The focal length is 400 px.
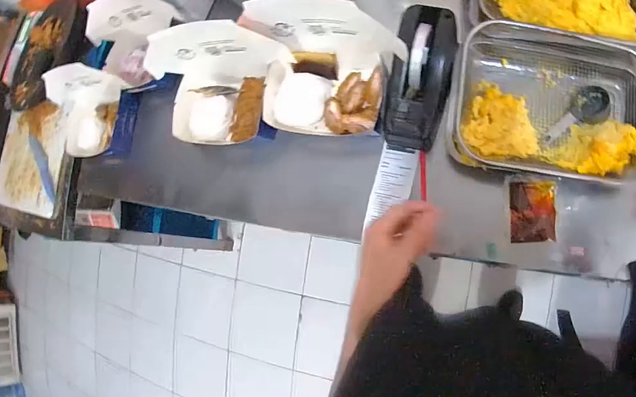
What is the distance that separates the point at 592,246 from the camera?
474 millimetres

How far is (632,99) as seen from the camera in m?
0.450

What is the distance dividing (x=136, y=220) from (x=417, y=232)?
1046 mm

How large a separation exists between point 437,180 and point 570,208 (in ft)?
0.677

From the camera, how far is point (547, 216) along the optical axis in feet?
1.614

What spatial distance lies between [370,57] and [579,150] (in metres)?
0.356

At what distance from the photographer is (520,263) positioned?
20.22 inches

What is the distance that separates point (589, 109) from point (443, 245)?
312 mm

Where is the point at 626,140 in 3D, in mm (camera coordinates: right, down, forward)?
(431, -93, 436)

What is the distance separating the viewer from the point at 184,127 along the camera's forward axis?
66.7cm

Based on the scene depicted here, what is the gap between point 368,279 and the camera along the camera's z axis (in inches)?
14.77

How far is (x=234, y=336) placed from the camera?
160.9 centimetres

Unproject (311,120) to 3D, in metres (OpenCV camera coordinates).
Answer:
(-0.012, -0.122, 0.619)

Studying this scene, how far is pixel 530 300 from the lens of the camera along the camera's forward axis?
4.003ft

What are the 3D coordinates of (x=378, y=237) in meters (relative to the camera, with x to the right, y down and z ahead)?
(0.059, 0.038, 0.385)

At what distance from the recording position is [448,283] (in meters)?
1.310
